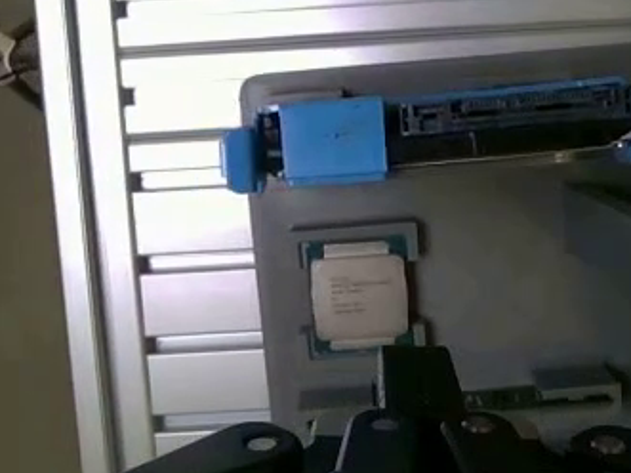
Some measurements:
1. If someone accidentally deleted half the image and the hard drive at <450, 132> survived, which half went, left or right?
Left.
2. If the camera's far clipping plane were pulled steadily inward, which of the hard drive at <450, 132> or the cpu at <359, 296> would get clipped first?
The cpu.
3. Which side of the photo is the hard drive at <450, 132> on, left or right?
Right.
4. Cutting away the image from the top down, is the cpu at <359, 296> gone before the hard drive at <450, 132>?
No.
